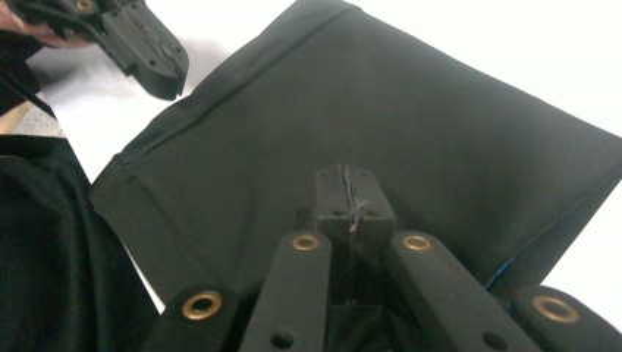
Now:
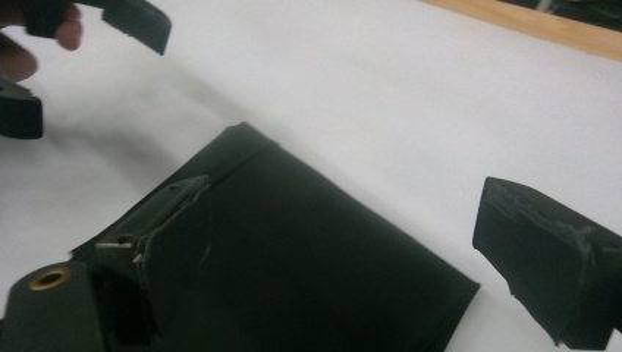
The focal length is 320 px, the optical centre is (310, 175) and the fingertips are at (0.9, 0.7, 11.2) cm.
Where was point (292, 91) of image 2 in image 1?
out of view
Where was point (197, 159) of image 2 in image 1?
[269, 29]
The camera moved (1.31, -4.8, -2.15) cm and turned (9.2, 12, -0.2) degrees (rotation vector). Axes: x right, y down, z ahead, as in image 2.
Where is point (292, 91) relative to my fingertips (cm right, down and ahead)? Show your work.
Match in image 1: out of view, so can't triangulate
Depth by eye ≈ 30.9 cm
Right of the camera = (x - centre x) · depth / focal length = (292 - 310) · 30.9 / 320 = -1.7 cm
Down from the camera = (y - centre y) · depth / focal length = (91 - 175) · 30.9 / 320 = -8.1 cm
Offset = (right, down, depth) - fingertips = (-1.7, -8.1, 30.9) - (0.9, 0.7, 11.2) = (-2.6, -8.8, 19.7) cm
Between the fingers? no
